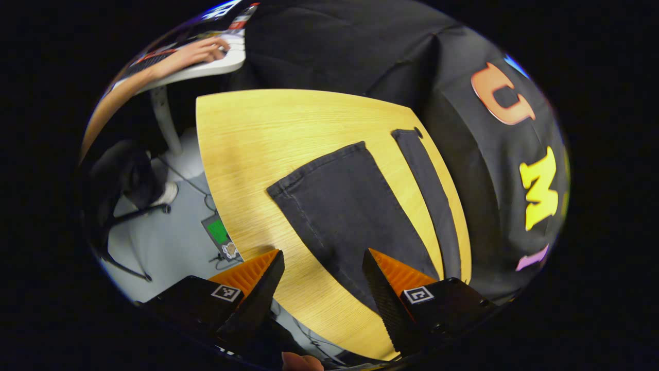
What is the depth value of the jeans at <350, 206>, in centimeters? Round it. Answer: 21
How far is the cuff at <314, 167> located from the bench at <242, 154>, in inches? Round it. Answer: 3
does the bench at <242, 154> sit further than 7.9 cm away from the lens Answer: Yes
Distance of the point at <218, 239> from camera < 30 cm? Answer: No
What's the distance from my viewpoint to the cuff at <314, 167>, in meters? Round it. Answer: 0.20
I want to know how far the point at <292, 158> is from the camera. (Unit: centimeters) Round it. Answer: 19
